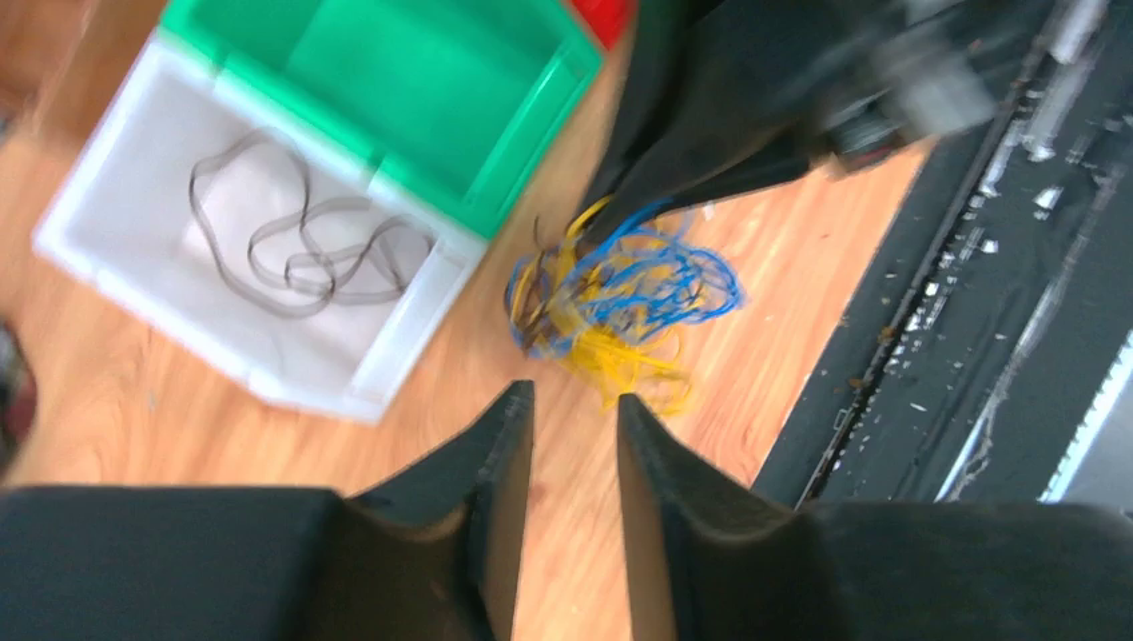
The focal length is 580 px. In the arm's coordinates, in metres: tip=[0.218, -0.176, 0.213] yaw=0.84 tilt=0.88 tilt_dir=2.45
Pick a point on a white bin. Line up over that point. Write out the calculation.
White bin: at (324, 363)
Spot straight below the gripper: (594, 359)
Offset right in the picture ≈ -0.158 m
Offset up in the picture ≈ -0.005 m
Picture right, in the arm's axes = (cos(yaw), sin(yaw)) = (cos(0.84), sin(0.84)) = (0.667, 0.745)
Picture up, in the arm's axes = (-sin(yaw), cos(yaw)) = (-0.745, 0.667)
Move = offset right * picture right + offset up * picture up = -0.158 * (0.667, 0.745) + (-0.005) * (-0.745, 0.667) = (-0.102, -0.121) m
Goal = tip + move = (0.218, -0.176) + (-0.102, -0.121) = (0.116, -0.297) m
Distance to move = sqrt((-0.102)^2 + (-0.121)^2) = 0.158 m
Lined up already (within 0.02 m)? 0.158 >= 0.02, so no
